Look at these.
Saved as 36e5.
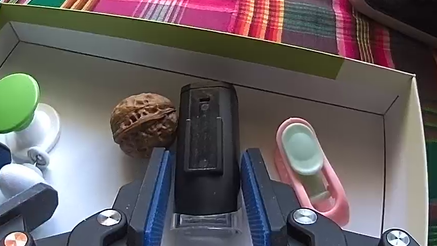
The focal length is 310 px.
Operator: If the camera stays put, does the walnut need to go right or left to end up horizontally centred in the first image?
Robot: right
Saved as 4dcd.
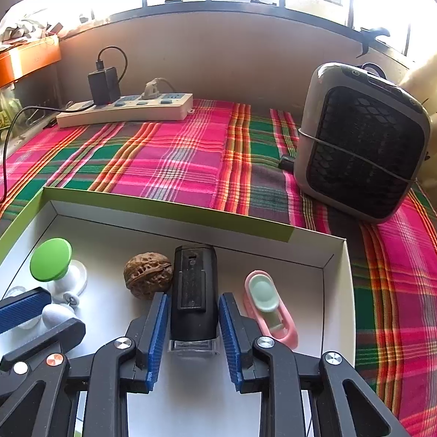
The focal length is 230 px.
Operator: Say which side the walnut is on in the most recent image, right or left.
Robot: left
